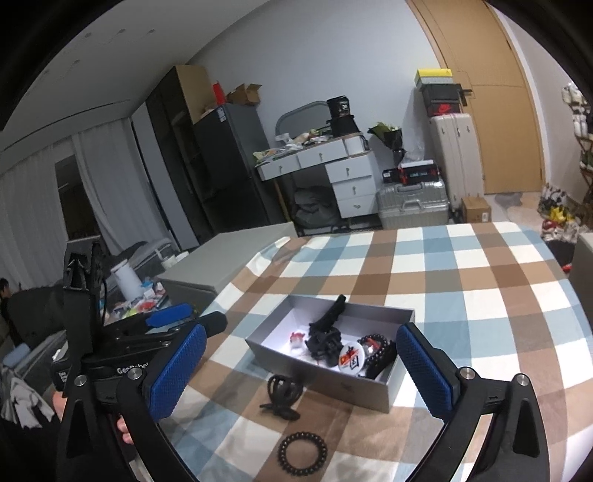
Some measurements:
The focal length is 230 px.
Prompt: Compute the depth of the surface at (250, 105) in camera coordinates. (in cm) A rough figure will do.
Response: Roughly 194 cm from the viewpoint.

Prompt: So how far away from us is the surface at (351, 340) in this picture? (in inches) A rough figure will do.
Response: That's 11 in.

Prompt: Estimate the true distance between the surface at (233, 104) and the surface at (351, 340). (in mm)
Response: approx 2233 mm

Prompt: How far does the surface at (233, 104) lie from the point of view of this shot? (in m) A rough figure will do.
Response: Close to 1.73 m.

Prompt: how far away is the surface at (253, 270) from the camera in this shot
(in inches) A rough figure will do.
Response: Somewhere near 22 in.

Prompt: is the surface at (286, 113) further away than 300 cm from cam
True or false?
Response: false

